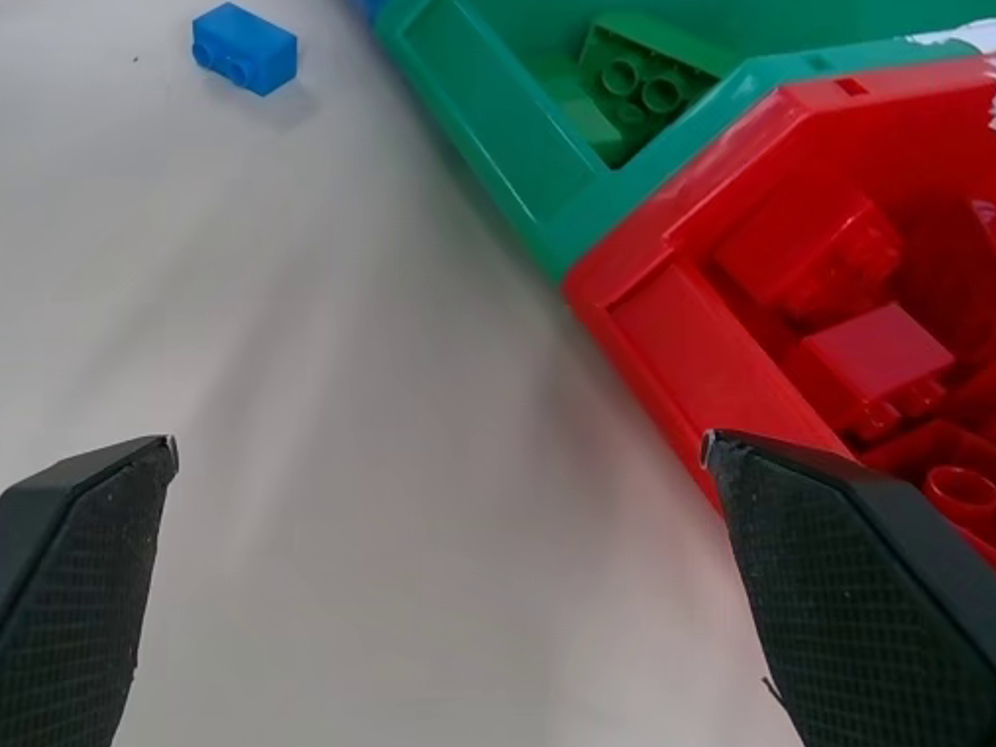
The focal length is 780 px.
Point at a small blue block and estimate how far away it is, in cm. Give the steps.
Location: (236, 44)
Opposite edges: (194, 23), (295, 74)
Apparent size = √((295 − 194)² + (74 − 23)²) = 113 px
Real size ≈ 3.5 cm
Distance from the camera = focal length × real size / apparent size = 780 × 3.5 / 113 = 24.2 cm
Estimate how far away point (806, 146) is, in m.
0.163
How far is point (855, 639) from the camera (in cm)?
7.0
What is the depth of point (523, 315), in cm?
22.5
